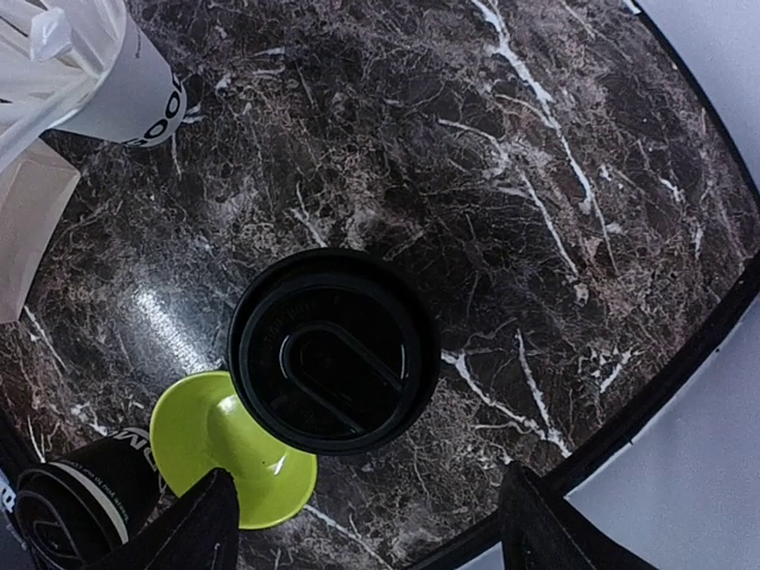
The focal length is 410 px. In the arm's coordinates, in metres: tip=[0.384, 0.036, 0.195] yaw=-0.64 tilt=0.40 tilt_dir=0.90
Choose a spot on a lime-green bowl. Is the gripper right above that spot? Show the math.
Lime-green bowl: pixel (204, 430)
Going straight down, the gripper lands at: (369, 416)
Error right in the picture ≈ -0.119 m
Error up in the picture ≈ -0.058 m
Picture right, in the arm's axes = (cos(yaw), sin(yaw)) = (cos(-0.64), sin(-0.64)) = (0.802, -0.597)
Picture up, in the arm's axes = (-sin(yaw), cos(yaw)) = (0.597, 0.802)
Move = error right · picture right + error up · picture up = -0.119 · (0.802, -0.597) + (-0.058) · (0.597, 0.802) = (-0.130, 0.025) m
Goal = tip + move = (0.384, 0.036) + (-0.130, 0.025) = (0.254, 0.061) m
Distance to move = √((-0.130)² + 0.025²) = 0.132 m
Lined up (within 0.02 m)? 0.132 ≥ 0.02, so no
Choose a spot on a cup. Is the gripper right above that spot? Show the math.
Cup: pixel (135, 107)
Going straight down, the gripper lands at: (369, 416)
Error right in the picture ≈ -0.139 m
Error up in the picture ≈ 0.155 m
Picture right, in the arm's axes = (cos(yaw), sin(yaw)) = (cos(-0.64), sin(-0.64)) = (0.802, -0.597)
Picture up, in the arm's axes = (-sin(yaw), cos(yaw)) = (0.597, 0.802)
Move = error right · picture right + error up · picture up = -0.139 · (0.802, -0.597) + 0.155 · (0.597, 0.802) = (-0.019, 0.207) m
Goal = tip + move = (0.384, 0.036) + (-0.019, 0.207) = (0.365, 0.243) m
Distance to move = √((-0.019)² + 0.207²) = 0.208 m
Lined up (within 0.02 m)? 0.208 ≥ 0.02, so no
